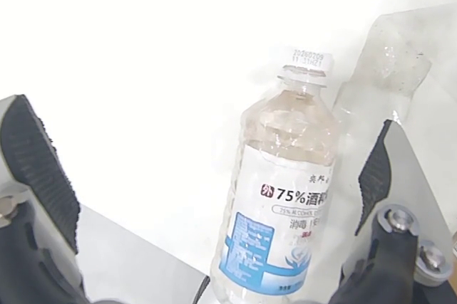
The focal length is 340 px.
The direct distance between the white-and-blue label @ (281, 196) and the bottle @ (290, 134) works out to 3.8 centimeters.
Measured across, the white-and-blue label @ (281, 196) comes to 5.1 centimeters.
